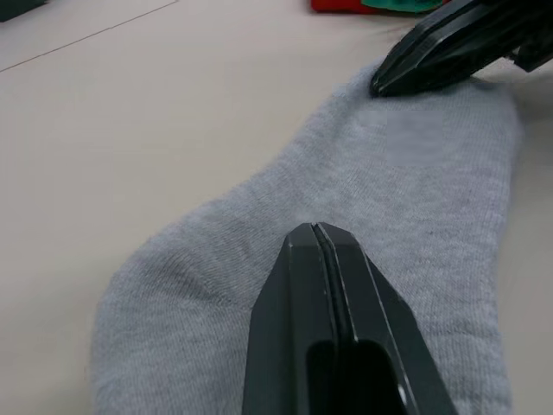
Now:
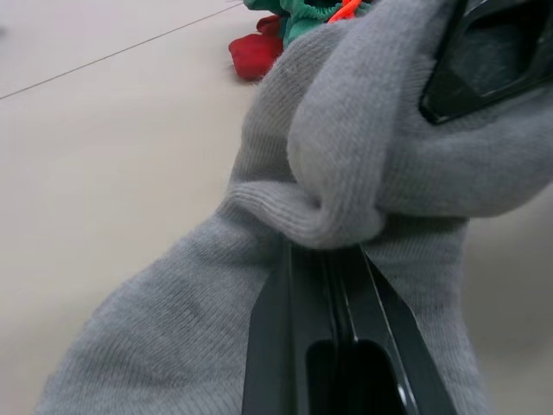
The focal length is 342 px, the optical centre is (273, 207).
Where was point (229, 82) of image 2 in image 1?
[304, 17]
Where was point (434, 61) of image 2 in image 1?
out of view
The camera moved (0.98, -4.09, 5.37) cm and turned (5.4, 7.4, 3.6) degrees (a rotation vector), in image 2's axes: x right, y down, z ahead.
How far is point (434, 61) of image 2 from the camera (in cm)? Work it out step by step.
Same point in image 1: out of view, so can't triangulate
Estimated depth ≈ 5.8 cm
